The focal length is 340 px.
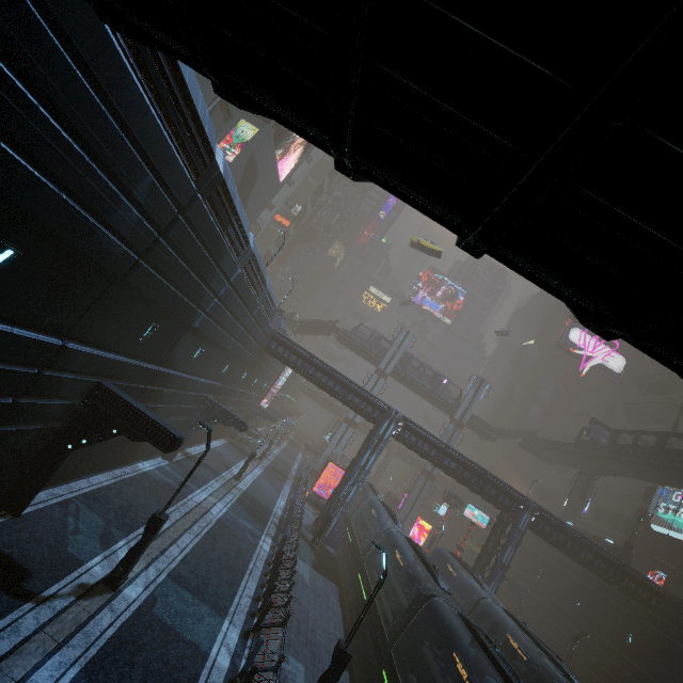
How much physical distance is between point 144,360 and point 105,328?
400cm

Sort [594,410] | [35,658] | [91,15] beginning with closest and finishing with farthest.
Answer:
[91,15], [35,658], [594,410]

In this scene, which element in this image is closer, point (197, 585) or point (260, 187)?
point (197, 585)

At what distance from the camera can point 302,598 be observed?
17.8m

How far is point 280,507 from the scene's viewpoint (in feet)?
94.6

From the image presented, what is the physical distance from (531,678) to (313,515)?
20.2 metres

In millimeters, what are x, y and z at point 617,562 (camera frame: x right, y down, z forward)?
(22884, 18369, 28328)

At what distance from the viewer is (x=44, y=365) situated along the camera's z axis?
981 cm

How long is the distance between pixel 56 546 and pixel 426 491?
47.8 m

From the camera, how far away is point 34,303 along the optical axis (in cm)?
841

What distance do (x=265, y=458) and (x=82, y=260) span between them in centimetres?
3759

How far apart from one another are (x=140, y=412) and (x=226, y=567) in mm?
9284

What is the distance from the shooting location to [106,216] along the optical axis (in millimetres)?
8484

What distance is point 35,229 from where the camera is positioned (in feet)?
24.3

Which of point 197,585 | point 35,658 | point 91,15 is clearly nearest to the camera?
point 91,15

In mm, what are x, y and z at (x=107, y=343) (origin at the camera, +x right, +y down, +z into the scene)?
(-8006, 55, 11672)

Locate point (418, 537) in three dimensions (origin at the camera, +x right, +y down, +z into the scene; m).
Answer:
(13.81, 34.96, 60.97)

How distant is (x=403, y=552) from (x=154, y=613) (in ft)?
50.2

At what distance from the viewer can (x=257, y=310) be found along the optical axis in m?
22.8

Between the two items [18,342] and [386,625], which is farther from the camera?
[386,625]

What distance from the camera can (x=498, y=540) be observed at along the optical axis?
96.0 ft

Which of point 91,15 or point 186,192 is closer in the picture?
point 91,15

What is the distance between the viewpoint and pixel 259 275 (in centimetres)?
2111
